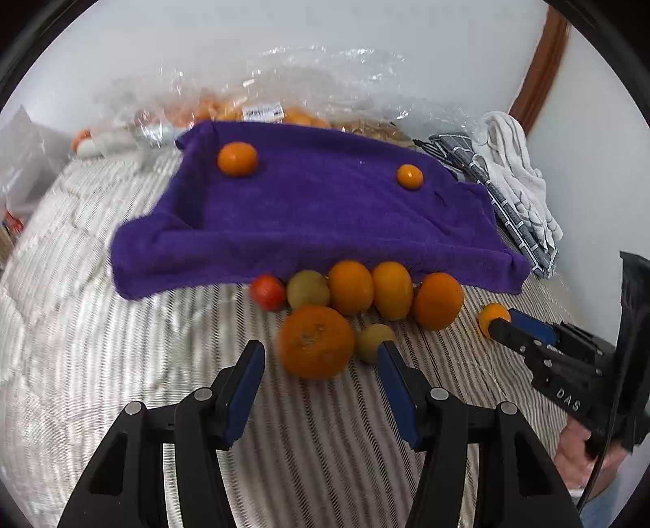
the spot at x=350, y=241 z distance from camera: 16 cm
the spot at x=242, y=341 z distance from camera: 14 cm
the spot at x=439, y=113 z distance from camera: 32 cm
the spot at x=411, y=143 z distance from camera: 38 cm
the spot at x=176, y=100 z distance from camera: 22 cm
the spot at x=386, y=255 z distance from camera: 17 cm
